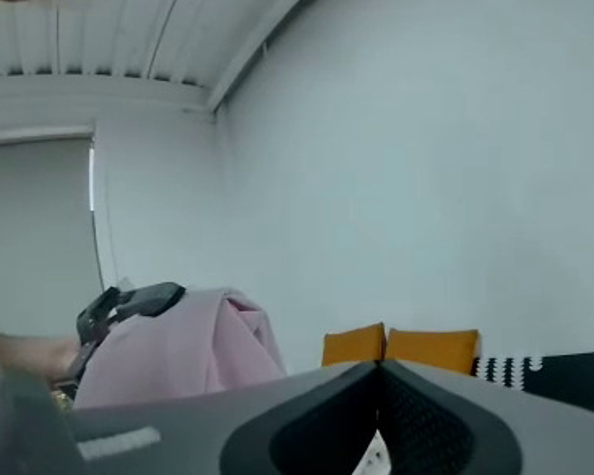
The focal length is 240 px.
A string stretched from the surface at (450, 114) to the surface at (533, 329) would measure 100.6 cm.
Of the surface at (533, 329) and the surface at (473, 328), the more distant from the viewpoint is the surface at (473, 328).
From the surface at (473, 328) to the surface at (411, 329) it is 32.5 cm.
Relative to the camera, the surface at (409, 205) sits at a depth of 105.6 cm.
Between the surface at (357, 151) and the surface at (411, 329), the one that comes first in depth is the surface at (411, 329).
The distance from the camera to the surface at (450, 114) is 85.8 cm.
